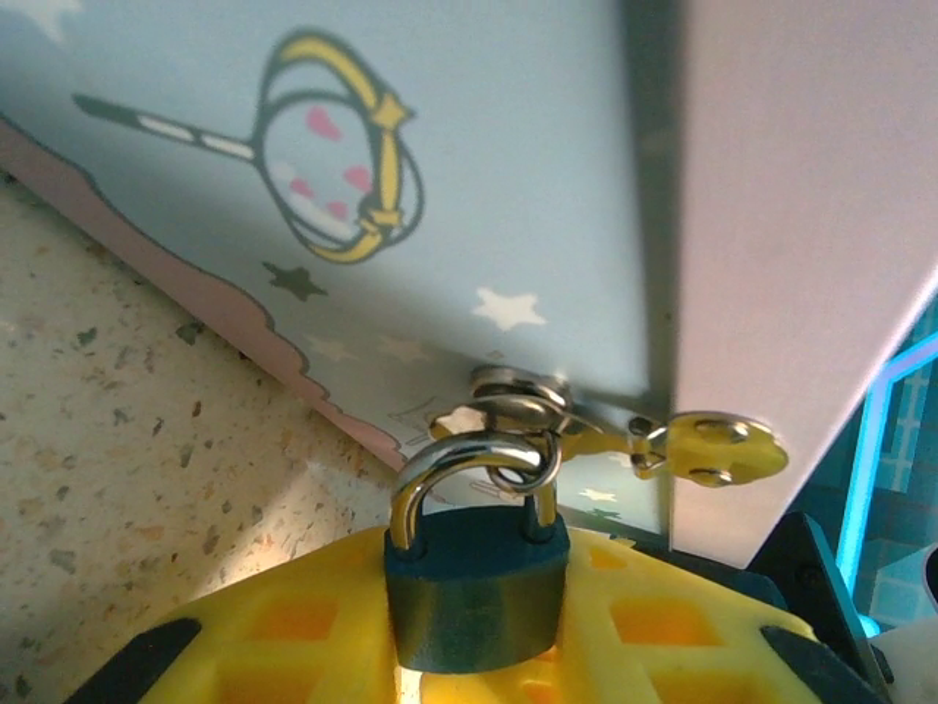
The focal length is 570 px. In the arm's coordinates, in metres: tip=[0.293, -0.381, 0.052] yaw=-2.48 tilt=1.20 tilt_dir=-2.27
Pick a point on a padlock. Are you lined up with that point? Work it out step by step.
Padlock: at (472, 594)
Where the gripper would land if lowered vertically: (288, 512)
Gap right in the picture ≈ -0.019 m (measured parallel to the ground, though from here the point appears right of the landing spot)
Gap up in the picture ≈ 0.010 m (measured parallel to the ground, though from here the point appears below the landing spot)
Picture right, in the arm's axes = (cos(yaw), sin(yaw)) = (cos(-2.48), sin(-2.48)) = (-0.789, -0.614)
Picture up, in the arm's axes = (-sin(yaw), cos(yaw)) = (0.614, -0.789)
Move = gap right × picture right + gap up × picture up = -0.019 × (-0.789, -0.614) + 0.010 × (0.614, -0.789) = (0.021, 0.004) m
Goal = tip + move = (0.293, -0.381) + (0.021, 0.004) = (0.314, -0.377) m
Length of the move = √(0.021² + 0.004²) = 0.021 m
Lined up (within 0.02 m)? 0.021 ≥ 0.02, so no
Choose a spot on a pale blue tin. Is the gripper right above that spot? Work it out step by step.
Pale blue tin: at (484, 191)
Where the gripper would land if lowered vertically: (288, 512)
Gap right in the picture ≈ -0.034 m (measured parallel to the ground, though from here the point appears right of the landing spot)
Gap up in the picture ≈ 0.058 m
Picture right, in the arm's axes = (cos(yaw), sin(yaw)) = (cos(-2.48), sin(-2.48)) = (-0.789, -0.614)
Picture up, in the arm's axes = (-sin(yaw), cos(yaw)) = (0.614, -0.789)
Move = gap right × picture right + gap up × picture up = -0.034 × (-0.789, -0.614) + 0.058 × (0.614, -0.789) = (0.062, -0.025) m
Goal = tip + move = (0.293, -0.381) + (0.062, -0.025) = (0.355, -0.406) m
Length of the move = √(0.062² + (-0.025)²) = 0.067 m
Lined up (within 0.02 m)? 0.067 ≥ 0.02, so no
